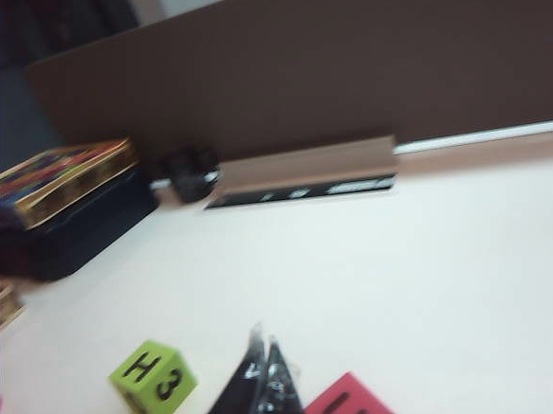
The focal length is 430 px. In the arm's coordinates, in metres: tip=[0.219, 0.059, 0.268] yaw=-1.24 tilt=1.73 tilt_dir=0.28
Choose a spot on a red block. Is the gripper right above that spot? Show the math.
Red block: pixel (350, 396)
Where the gripper would land: below the image
Offset right in the image ≈ -0.019 m
Offset up in the image ≈ 0.164 m
Image right, in the arm's axes = (cos(yaw), sin(yaw)) = (cos(-1.24), sin(-1.24)) = (0.325, -0.946)
Image up, in the arm's axes = (-sin(yaw), cos(yaw)) = (0.946, 0.325)
Move = offset right × image right + offset up × image up = -0.019 × (0.325, -0.946) + 0.164 × (0.946, 0.325) = (0.149, 0.071) m
Goal = tip + move = (0.219, 0.059) + (0.149, 0.071) = (0.368, 0.130) m
Length of the move = √(0.149² + 0.071²) = 0.165 m
Lined up (within 0.02 m)? 0.165 ≥ 0.02, so no
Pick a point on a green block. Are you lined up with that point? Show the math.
Green block: pixel (153, 376)
Where the gripper would land: below the image
Offset right in the image ≈ -0.202 m
Offset up in the image ≈ 0.230 m
Image right, in the arm's axes = (cos(yaw), sin(yaw)) = (cos(-1.24), sin(-1.24)) = (0.325, -0.946)
Image up, in the arm's axes = (-sin(yaw), cos(yaw)) = (0.946, 0.325)
Move = offset right × image right + offset up × image up = -0.202 × (0.325, -0.946) + 0.230 × (0.946, 0.325) = (0.152, 0.266) m
Goal = tip + move = (0.219, 0.059) + (0.152, 0.266) = (0.371, 0.325) m
Length of the move = √(0.152² + 0.266²) = 0.306 m
Lined up (within 0.02 m)? 0.306 ≥ 0.02, so no
